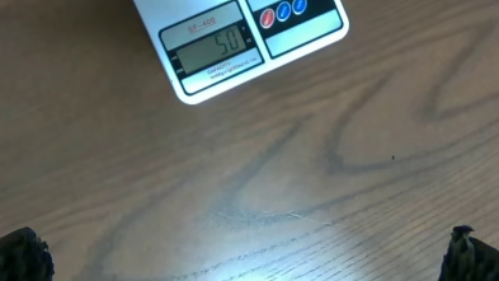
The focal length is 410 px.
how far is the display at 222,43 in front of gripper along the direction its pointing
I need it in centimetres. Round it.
24 centimetres

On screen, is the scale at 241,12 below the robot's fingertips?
no

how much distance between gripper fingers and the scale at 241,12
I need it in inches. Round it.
10 inches

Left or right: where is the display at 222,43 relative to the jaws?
left

